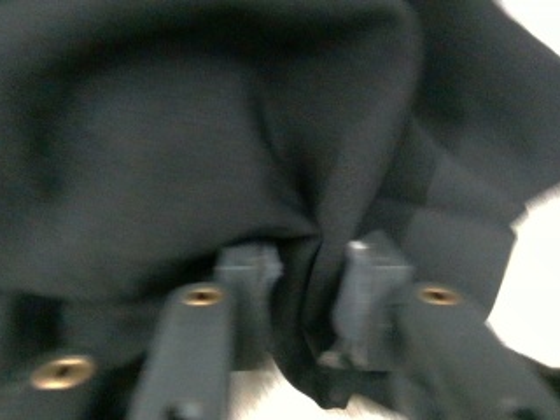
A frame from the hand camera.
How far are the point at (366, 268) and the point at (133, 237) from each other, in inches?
2.1
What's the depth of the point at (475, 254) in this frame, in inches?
4.1
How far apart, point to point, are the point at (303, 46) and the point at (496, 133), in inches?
2.9
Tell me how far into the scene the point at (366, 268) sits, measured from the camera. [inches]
3.1
